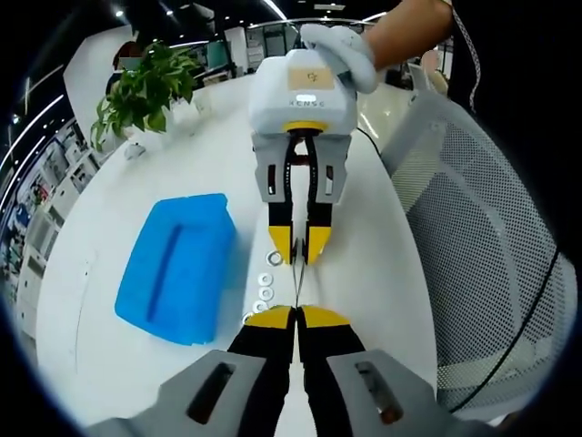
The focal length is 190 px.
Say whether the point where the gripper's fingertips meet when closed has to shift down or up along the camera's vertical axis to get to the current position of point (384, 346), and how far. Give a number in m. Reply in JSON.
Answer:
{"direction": "down", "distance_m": 0.064}

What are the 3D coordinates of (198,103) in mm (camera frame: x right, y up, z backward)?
(-350, 420, -541)

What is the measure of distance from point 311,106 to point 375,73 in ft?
0.158

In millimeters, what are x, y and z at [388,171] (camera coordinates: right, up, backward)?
(176, 89, -323)

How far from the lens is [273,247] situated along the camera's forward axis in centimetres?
22.5

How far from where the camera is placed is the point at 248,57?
423.8 cm

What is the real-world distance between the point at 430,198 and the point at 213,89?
1.422 metres

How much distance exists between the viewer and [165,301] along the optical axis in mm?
182

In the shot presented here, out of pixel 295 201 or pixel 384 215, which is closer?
pixel 384 215

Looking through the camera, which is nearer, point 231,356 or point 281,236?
point 231,356

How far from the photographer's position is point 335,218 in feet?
0.798

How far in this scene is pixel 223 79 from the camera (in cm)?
221.4

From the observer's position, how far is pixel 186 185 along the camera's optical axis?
324mm

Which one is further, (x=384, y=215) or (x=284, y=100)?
(x=384, y=215)

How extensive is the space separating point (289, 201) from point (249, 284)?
101 mm

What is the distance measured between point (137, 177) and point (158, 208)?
31.3cm

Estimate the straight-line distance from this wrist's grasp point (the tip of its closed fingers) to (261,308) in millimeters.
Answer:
81

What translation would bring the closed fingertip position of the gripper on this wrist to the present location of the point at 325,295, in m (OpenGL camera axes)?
(0.027, -0.019, -0.067)

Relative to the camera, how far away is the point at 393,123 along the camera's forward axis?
202.5 centimetres

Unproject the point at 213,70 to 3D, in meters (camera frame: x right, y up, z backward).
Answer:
(-0.689, 1.250, -1.148)

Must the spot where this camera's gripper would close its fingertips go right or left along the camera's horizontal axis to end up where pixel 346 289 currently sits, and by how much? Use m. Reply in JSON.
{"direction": "right", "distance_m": 0.050}

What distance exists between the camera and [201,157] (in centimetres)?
38.6

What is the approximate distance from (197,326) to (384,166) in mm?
371

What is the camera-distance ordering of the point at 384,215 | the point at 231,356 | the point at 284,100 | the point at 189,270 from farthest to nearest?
the point at 384,215 > the point at 189,270 > the point at 284,100 > the point at 231,356

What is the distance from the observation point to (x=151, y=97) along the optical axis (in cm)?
31.7

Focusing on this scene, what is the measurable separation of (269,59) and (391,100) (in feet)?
12.396

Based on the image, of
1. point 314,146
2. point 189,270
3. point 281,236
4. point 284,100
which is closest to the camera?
point 284,100
